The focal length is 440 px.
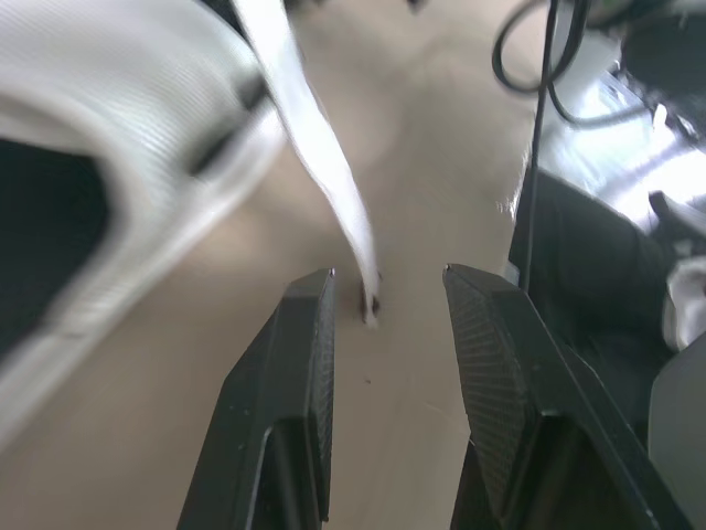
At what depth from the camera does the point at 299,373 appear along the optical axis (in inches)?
2.52

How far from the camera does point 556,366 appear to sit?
63 millimetres

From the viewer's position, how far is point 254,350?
0.225 feet

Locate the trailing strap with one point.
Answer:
(320, 167)

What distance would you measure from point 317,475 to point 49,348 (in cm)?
9.3

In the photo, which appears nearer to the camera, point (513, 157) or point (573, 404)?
point (573, 404)

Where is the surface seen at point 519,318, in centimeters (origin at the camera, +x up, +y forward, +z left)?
(-1.0, 7.1, -2.6)

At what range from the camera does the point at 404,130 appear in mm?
255

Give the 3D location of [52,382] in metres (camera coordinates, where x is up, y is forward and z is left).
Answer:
(-0.033, 0.113, 0.081)

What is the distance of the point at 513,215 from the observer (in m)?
0.254

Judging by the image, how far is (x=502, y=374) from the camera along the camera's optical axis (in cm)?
6.6

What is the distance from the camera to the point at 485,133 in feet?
0.966

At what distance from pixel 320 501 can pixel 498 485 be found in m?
0.028

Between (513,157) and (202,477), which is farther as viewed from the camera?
(513,157)

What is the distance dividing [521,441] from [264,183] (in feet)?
0.486

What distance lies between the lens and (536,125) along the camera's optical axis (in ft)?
1.067

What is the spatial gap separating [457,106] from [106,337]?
0.843ft

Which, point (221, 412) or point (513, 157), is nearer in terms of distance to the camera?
point (221, 412)
